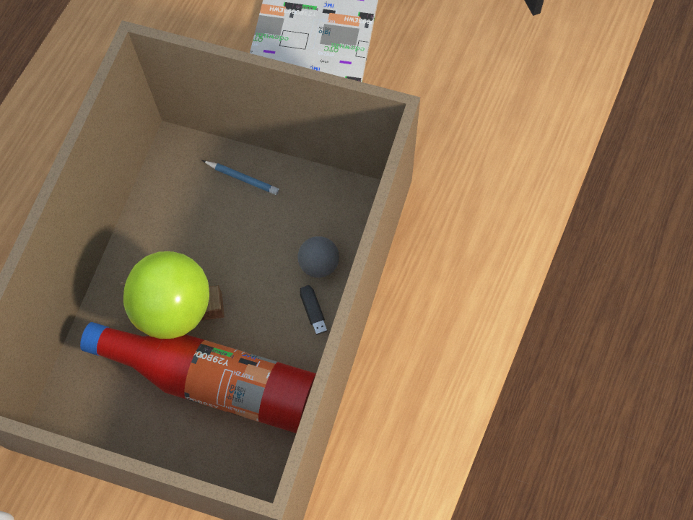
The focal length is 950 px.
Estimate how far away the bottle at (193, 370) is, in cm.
88.9
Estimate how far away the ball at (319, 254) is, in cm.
95.0
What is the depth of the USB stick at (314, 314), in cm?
100.9
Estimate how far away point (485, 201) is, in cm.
102.7
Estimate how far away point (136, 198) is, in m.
1.032
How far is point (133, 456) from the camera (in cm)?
92.6
